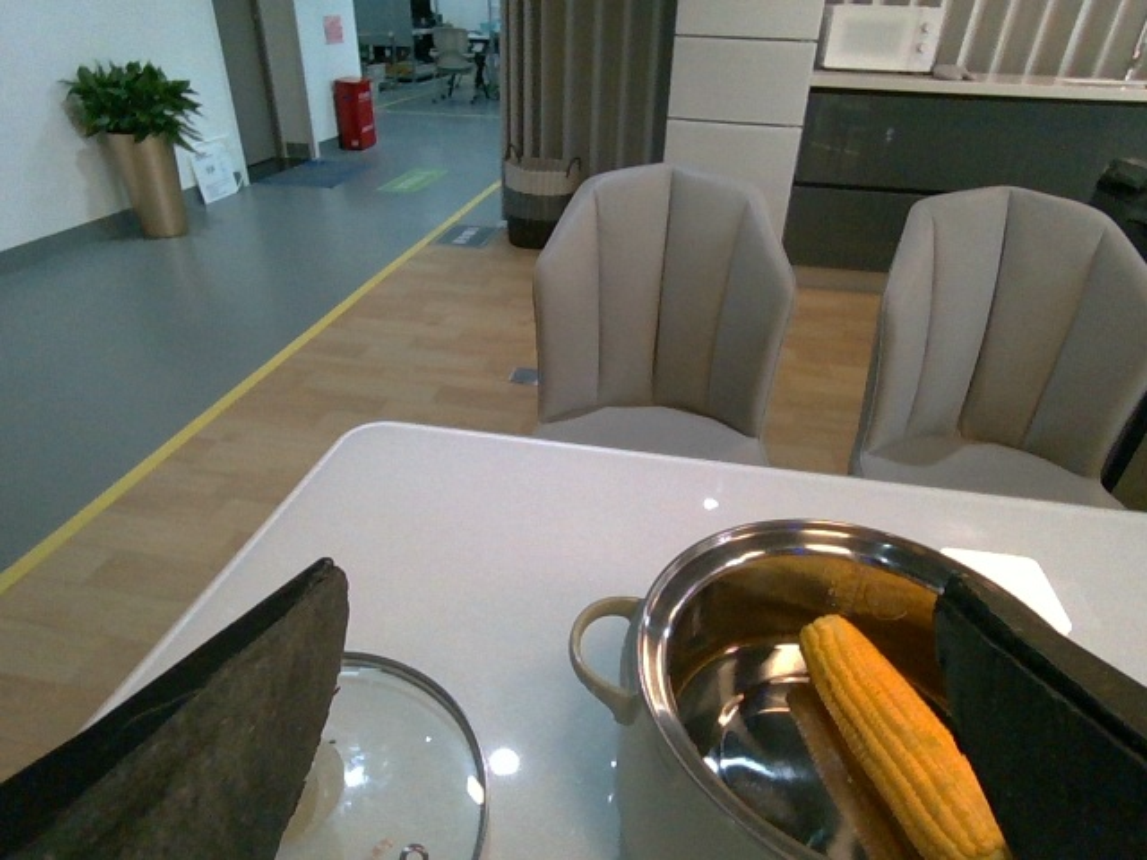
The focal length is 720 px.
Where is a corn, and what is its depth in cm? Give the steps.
Location: (905, 751)
Edge pixels: (864, 770), (937, 722)
Size in pixels = √((937 − 864)² + (770 − 722)²) = 87 px
Actual size ≈ 4.7 cm
Depth = focal length × actual size ÷ size in pixels = 720 × 4.7 ÷ 87 = 38.9 cm
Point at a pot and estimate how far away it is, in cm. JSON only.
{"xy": [739, 592], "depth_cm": 44.5}
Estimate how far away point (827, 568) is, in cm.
44.8
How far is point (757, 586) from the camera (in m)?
0.448
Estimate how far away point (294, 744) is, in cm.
8.5
